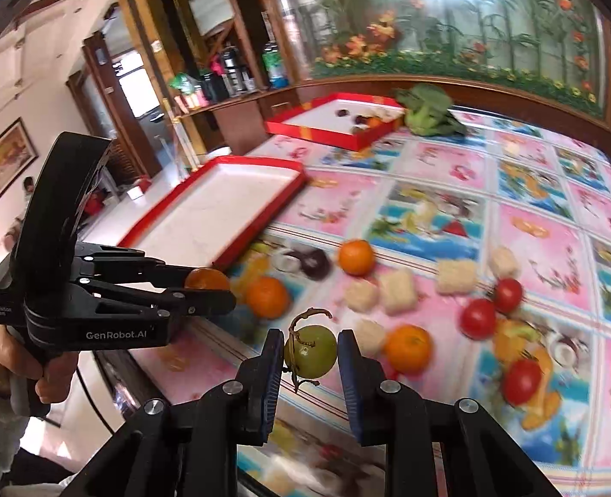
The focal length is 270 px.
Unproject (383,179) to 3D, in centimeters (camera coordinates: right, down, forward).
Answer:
(11.2, -10.1, 35.9)

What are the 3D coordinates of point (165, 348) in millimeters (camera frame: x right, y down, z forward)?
(-148, 103, 236)

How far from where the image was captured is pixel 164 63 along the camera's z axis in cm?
147.6

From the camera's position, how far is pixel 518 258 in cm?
21.2

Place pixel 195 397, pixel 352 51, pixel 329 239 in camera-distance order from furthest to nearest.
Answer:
1. pixel 352 51
2. pixel 329 239
3. pixel 195 397

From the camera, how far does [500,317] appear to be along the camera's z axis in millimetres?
177

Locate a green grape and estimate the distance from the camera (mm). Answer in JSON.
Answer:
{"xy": [311, 351], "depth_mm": 112}

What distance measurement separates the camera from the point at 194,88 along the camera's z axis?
154.1cm

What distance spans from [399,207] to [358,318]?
0.161 metres

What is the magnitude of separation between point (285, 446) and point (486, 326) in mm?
175

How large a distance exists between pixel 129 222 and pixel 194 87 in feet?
5.289

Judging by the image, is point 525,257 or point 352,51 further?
point 352,51

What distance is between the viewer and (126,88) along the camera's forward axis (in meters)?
2.805

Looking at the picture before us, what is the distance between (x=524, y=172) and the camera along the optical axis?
1.013 feet

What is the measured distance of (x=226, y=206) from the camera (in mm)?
389

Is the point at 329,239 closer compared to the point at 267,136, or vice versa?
the point at 329,239

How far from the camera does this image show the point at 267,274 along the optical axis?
28.0cm

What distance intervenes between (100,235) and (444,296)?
3374 millimetres
